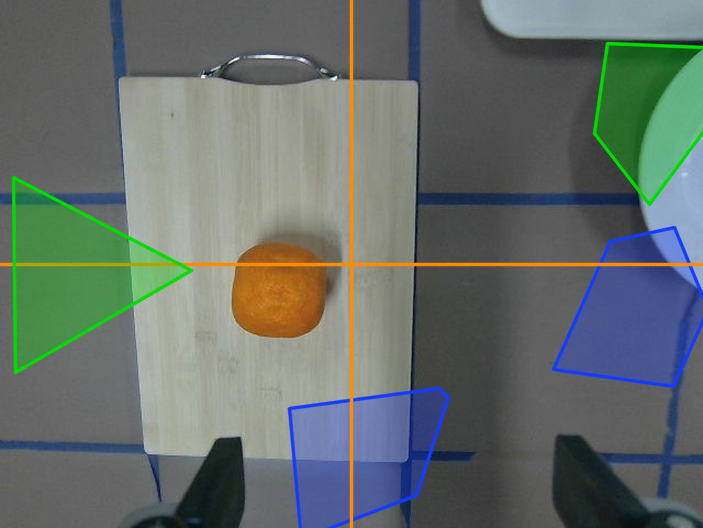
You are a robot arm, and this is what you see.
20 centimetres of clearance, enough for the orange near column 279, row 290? Yes
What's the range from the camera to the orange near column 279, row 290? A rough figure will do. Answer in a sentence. Its depth is about 35 centimetres.
